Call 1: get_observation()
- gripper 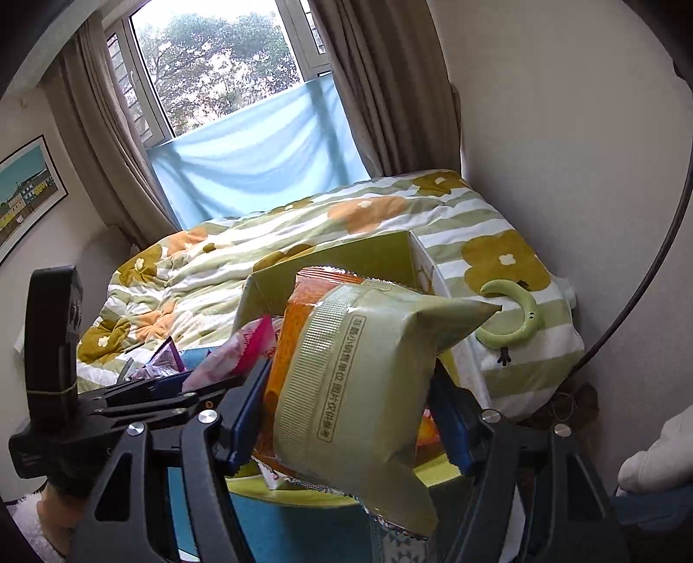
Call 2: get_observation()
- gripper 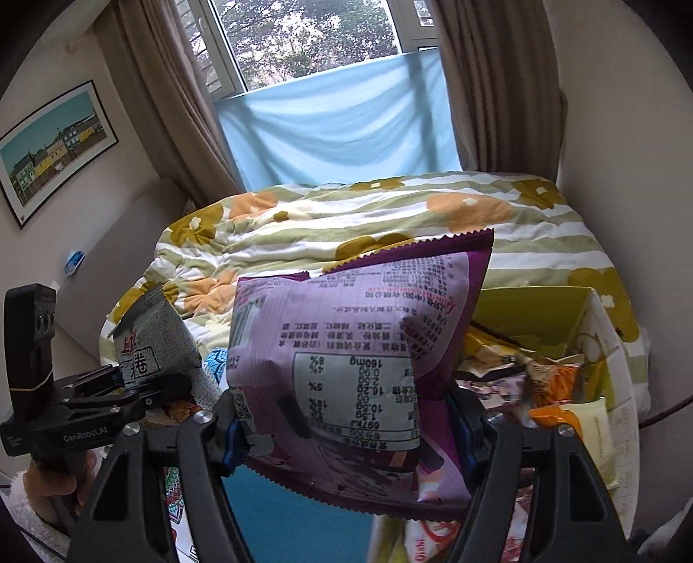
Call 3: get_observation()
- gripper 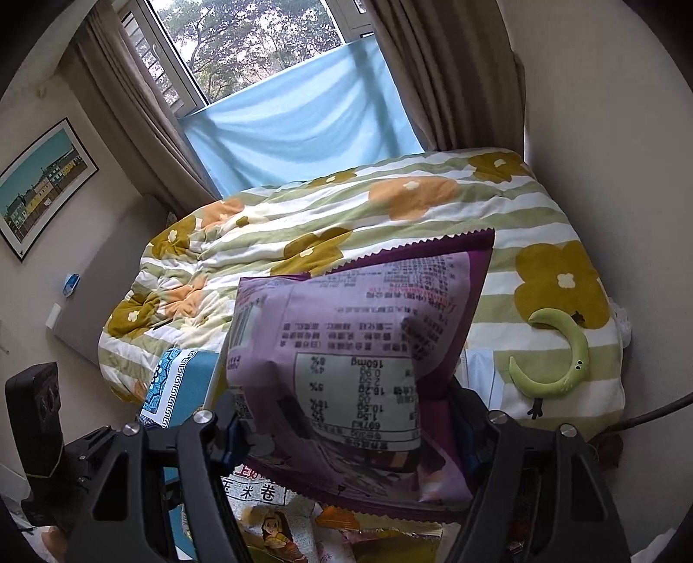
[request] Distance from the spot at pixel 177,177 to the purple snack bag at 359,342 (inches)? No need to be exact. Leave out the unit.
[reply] 67
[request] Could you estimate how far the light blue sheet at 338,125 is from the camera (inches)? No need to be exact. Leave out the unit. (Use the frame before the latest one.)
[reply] 47
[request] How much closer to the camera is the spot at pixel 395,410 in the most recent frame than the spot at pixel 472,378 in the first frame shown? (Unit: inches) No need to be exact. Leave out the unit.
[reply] 6
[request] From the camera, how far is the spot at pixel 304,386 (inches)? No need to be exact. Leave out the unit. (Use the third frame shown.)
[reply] 3
